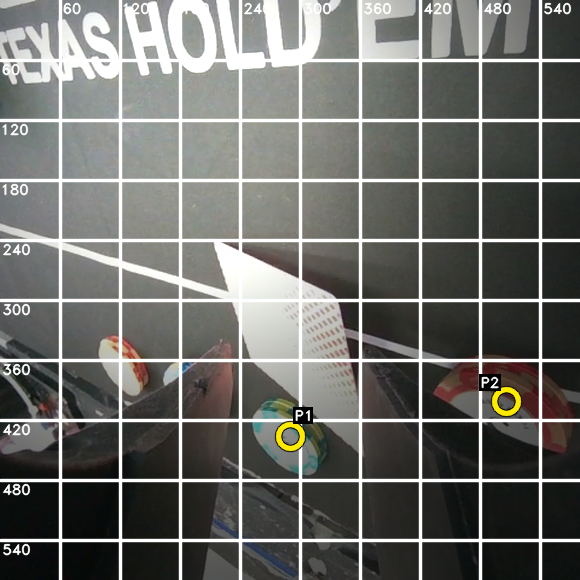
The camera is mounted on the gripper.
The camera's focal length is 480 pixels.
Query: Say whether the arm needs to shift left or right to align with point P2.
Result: right
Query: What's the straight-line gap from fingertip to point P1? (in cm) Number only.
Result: 8.8
